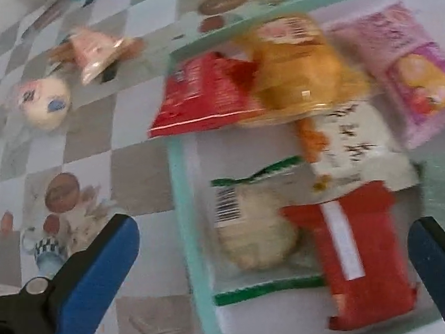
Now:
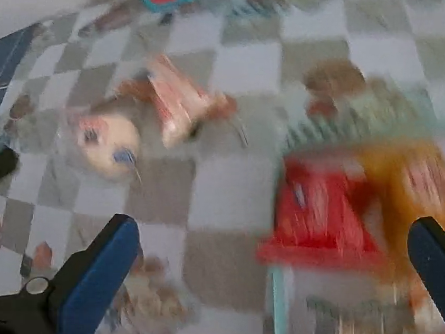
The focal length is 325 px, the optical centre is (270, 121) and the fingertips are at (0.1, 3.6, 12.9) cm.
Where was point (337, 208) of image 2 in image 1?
[210, 76]
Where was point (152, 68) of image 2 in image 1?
[74, 31]
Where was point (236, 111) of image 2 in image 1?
[144, 46]
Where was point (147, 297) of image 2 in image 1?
[85, 225]
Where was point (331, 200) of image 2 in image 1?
[204, 71]
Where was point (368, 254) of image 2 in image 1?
[241, 106]
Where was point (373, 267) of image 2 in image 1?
[251, 120]
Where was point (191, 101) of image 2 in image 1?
[104, 46]
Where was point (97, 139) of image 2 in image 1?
[33, 96]
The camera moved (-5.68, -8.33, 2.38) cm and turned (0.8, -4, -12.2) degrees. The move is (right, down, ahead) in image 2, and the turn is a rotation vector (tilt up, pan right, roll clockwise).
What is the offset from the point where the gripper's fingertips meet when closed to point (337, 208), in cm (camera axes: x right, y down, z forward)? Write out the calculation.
Same point in image 1: (210, 76)
Lens distortion: small
With the camera's turn undone = (210, 76) rotated by (-0.8, 4, 12.2) degrees = (243, 72)
Parallax in y = 72 − 208 = -136 px
Pixels from centre = 72 − 121 = -49 px
Depth = (focal length × move down − pixels from centre × move ahead) ÷ parallax = (325 × (-8.33) − (-49) × 2.38) ÷ (-136) = (-2707.25 − (-116.62)) ÷ (-136) = -2590.63 ÷ (-136) = 19.0 cm
Right of the camera ≈ 4.0 cm
Down from the camera ≈ 5.3 cm
From the fingertips = (right, down, depth) − fingertips = (4.0, 5.3, 19.0) − (0.1, 3.6, 12.9) = (3.9, 1.7, 6.1) cm
Between the fingers? no
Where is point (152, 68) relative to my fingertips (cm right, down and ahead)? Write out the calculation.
Same point in image 1: (74, 31)
Lens distortion: too large to triangulate
Depth ≈ 28.2 cm
Right of the camera ≈ -10.9 cm
Down from the camera ≈ -4.9 cm
From the fingertips = (right, down, depth) − fingertips = (-10.9, -4.9, 28.2) − (0.1, 3.6, 12.9) = (-11.0, -8.5, 15.3) cm
Between the fingers? no
